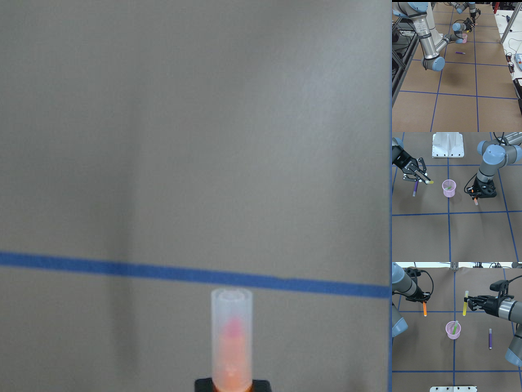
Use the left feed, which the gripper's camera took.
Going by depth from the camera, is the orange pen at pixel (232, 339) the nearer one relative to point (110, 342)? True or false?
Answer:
true
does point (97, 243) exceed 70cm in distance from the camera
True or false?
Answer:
false
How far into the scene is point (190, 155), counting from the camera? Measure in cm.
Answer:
30.5cm
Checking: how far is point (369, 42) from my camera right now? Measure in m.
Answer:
0.335m
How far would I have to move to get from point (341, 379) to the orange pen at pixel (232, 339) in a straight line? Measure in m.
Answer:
0.204m
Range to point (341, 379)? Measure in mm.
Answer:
291mm
